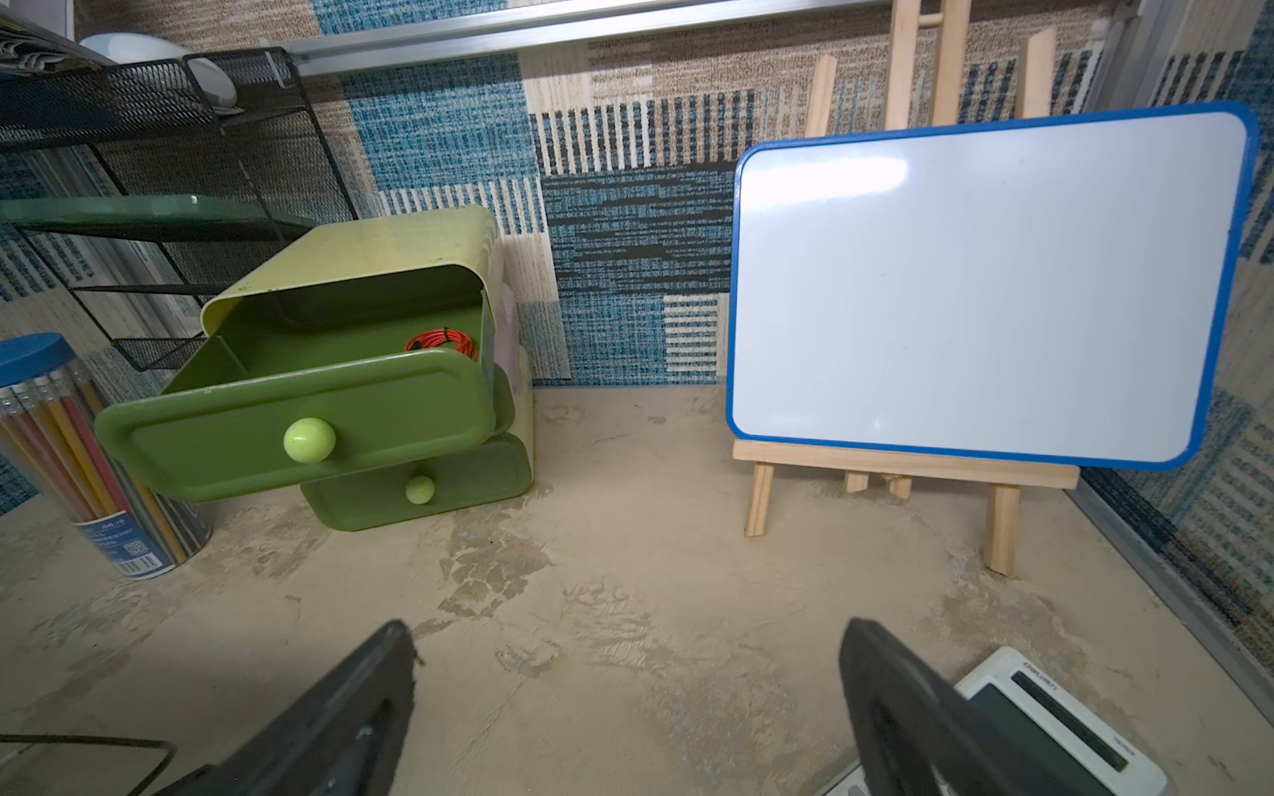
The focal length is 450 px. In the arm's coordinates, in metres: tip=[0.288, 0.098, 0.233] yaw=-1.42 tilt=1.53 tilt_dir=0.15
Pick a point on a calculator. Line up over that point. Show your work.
Calculator: at (1056, 724)
Going straight down, the gripper lands: below the image
Error right in the image ≈ 0.218 m
Error up in the image ≈ 0.079 m
Image right, in the arm's axes = (cos(yaw), sin(yaw)) = (cos(-1.42), sin(-1.42)) = (0.150, -0.989)
Image up, in the arm's axes = (-sin(yaw), cos(yaw)) = (0.989, 0.150)
Move = error right * image right + error up * image up = 0.218 * (0.150, -0.989) + 0.079 * (0.989, 0.150) = (0.111, -0.204) m
New position = tip + move = (0.288, 0.098) + (0.111, -0.204) = (0.399, -0.106) m
Distance to move = sqrt(0.111^2 + (-0.204)^2) = 0.232 m
Already lined up (within 0.02 m)? 0.232 >= 0.02, so no
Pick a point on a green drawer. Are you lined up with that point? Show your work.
Green drawer: at (296, 426)
Going straight down, the gripper lands: below the image
Error right in the image ≈ -0.195 m
Error up in the image ≈ 0.155 m
Image right, in the arm's axes = (cos(yaw), sin(yaw)) = (cos(-1.42), sin(-1.42)) = (0.150, -0.989)
Image up, in the arm's axes = (-sin(yaw), cos(yaw)) = (0.989, 0.150)
Move = error right * image right + error up * image up = -0.195 * (0.150, -0.989) + 0.155 * (0.989, 0.150) = (0.124, 0.216) m
New position = tip + move = (0.288, 0.098) + (0.124, 0.216) = (0.412, 0.314) m
Distance to move = sqrt(0.124^2 + 0.216^2) = 0.249 m
Lined up (within 0.02 m)? 0.249 >= 0.02, so no
